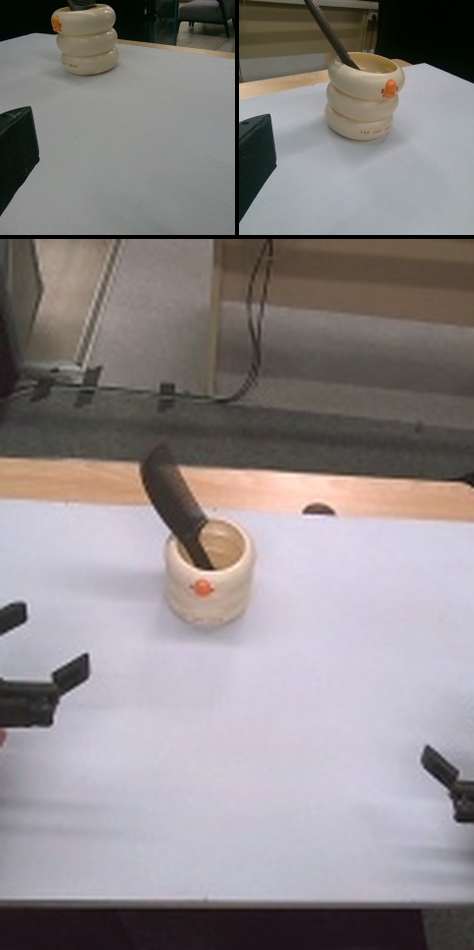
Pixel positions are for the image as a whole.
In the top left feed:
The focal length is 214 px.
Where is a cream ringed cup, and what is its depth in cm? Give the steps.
Position in the image: (86, 39)
Opposite edges: (57, 38), (116, 35)
Span in pixels = √((116 - 57)² + (38 - 35)²) = 59 px
Actual span ≈ 9.6 cm
Depth = focal length × actual span / span in pixels = 214 × 9.6 / 59 = 34.8 cm
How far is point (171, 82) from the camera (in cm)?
32.1
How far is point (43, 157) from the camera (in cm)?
20.4
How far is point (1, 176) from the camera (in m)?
0.066
